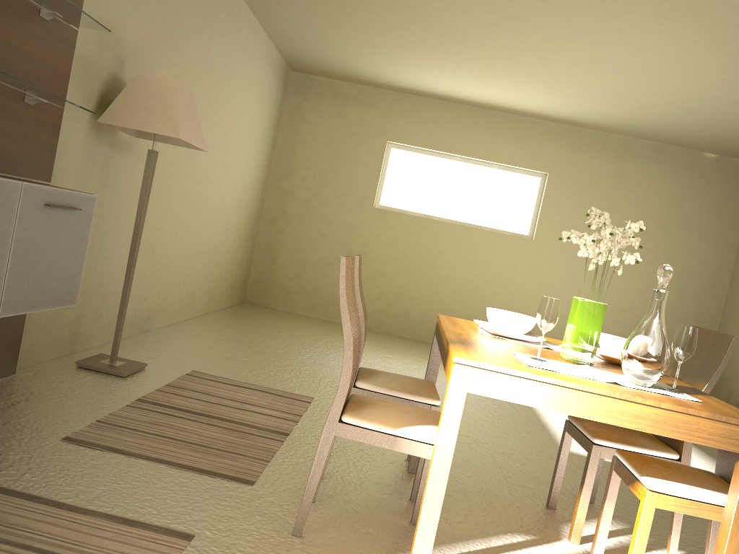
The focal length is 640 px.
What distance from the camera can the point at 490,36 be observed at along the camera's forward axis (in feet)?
17.7

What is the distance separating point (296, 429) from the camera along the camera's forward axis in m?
3.51

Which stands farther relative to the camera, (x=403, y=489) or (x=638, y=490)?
(x=403, y=489)

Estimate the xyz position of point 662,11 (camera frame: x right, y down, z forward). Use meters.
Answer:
(1.95, -1.77, 4.27)

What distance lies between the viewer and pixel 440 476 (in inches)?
79.6

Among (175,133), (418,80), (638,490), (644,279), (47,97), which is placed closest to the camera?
(638,490)

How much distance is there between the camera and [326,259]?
26.6ft

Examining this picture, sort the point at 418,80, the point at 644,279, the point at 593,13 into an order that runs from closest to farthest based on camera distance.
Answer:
the point at 593,13, the point at 418,80, the point at 644,279

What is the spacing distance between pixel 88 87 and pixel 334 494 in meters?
2.61

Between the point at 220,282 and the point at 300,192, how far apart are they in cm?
177

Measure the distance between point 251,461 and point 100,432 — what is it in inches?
27.0

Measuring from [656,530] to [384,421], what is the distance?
1753 mm

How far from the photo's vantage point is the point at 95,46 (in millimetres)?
3590

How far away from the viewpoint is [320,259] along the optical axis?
26.6 feet

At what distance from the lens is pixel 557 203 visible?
310 inches

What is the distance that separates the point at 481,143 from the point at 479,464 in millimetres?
5177

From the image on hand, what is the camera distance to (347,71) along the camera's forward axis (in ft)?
24.5

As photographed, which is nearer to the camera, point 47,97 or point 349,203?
point 47,97

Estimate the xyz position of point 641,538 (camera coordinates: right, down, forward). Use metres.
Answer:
(0.95, 0.91, 2.22)

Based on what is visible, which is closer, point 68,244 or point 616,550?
point 616,550

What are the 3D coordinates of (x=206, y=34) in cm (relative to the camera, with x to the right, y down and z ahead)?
(-130, -194, 512)

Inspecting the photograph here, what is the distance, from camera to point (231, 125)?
20.3ft

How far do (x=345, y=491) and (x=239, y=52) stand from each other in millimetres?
4533
